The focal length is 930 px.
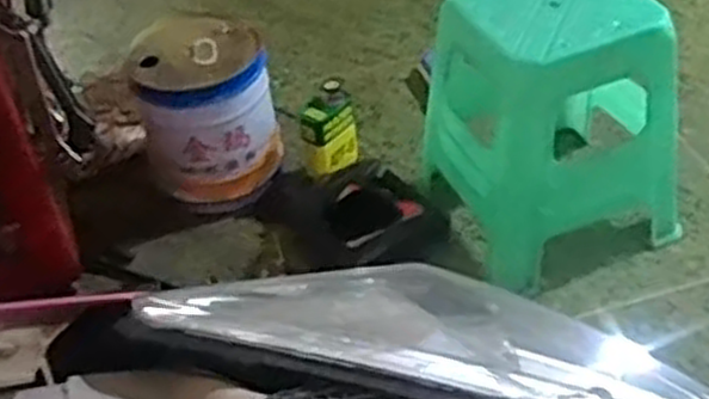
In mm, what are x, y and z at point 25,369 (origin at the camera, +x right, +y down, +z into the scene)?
(-237, 122, 662)

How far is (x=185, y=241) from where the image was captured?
5.884 feet

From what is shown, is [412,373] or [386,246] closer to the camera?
[412,373]

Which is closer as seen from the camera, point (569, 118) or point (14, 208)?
point (14, 208)

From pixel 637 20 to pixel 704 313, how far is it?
1.658ft

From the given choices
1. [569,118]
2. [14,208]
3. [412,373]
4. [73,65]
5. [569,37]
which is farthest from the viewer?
[73,65]

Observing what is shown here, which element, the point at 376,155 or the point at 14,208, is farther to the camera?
the point at 376,155

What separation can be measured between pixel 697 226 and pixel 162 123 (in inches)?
39.60

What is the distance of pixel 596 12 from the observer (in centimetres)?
148.5

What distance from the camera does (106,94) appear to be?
2043mm

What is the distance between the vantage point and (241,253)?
1781mm

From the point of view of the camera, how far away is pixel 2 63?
1409mm

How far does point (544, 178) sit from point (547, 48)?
25.9 cm

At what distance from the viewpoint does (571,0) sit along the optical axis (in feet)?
4.941

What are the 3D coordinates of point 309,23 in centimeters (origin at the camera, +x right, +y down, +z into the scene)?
(-10.3, -40.5, 212.1)

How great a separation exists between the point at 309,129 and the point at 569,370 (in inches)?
44.64

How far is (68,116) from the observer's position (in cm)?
150.2

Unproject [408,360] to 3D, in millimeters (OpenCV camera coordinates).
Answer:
(38, 112, 651)

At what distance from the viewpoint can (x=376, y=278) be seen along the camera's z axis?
28.72 inches

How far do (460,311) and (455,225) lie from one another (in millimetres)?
1052

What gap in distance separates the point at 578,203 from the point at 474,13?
39.7 cm

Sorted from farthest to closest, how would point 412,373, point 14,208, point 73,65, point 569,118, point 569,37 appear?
point 73,65 → point 569,118 → point 14,208 → point 569,37 → point 412,373

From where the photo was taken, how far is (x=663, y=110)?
1.609 meters
